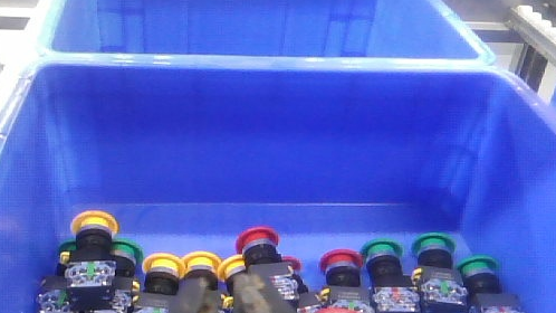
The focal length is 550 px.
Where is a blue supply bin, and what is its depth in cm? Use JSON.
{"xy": [126, 1], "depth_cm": 75.6}
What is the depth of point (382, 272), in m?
0.48
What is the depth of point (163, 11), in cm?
76.6
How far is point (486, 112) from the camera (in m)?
0.51
